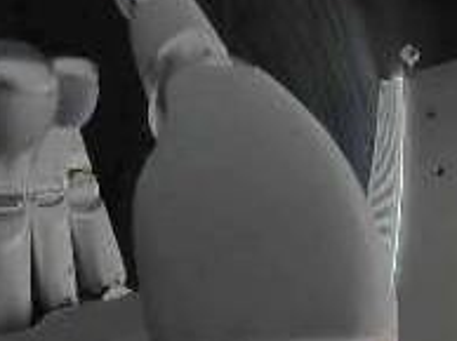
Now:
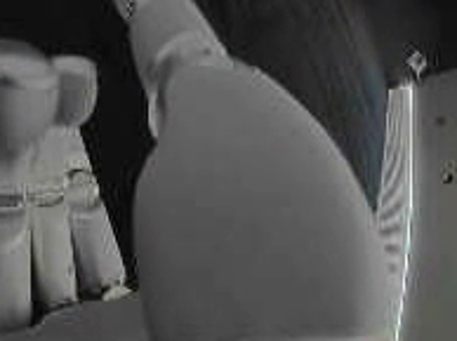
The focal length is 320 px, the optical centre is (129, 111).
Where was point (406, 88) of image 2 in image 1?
[398, 80]
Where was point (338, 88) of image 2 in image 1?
[329, 76]
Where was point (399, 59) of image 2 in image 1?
[392, 52]
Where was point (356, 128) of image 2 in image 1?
[348, 119]
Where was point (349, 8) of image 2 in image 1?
out of view
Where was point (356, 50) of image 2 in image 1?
[349, 40]
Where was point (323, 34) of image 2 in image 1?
[316, 22]
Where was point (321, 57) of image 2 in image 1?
[313, 45]
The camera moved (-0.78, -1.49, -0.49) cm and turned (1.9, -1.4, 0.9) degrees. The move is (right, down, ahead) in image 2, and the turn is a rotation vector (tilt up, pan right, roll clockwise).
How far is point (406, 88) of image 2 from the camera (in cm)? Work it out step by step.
In image 1: (398, 80)
Lens distortion: too large to triangulate
Depth by eye ≈ 193.5 cm
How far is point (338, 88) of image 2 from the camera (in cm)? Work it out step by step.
In image 1: (329, 76)
Lens distortion: too large to triangulate
Depth by eye ≈ 144.4 cm
